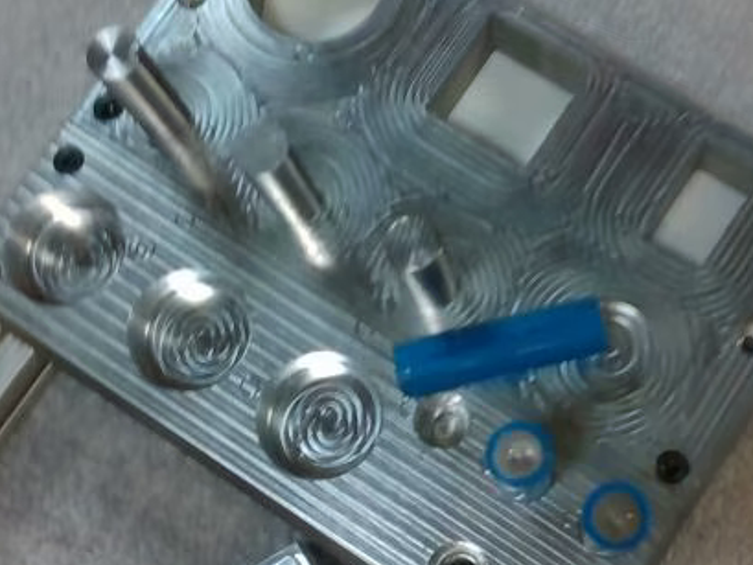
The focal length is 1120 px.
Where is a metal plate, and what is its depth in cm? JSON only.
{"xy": [540, 230], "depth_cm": 36.1}
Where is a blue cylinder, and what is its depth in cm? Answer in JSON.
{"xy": [569, 332], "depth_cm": 33.6}
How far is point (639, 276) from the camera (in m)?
0.356
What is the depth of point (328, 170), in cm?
37.1
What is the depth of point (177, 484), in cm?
41.3
